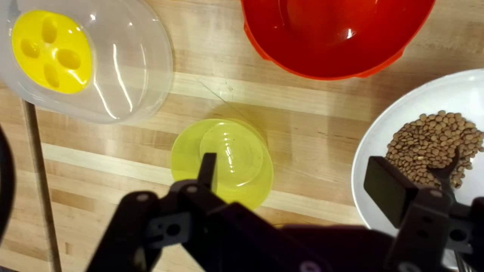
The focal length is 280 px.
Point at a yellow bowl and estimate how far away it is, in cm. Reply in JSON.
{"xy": [235, 147], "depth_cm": 34.5}
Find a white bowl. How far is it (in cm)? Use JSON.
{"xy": [442, 94], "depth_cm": 25.0}
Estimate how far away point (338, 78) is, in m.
0.214
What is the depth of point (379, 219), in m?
0.262
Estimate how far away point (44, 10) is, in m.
0.293
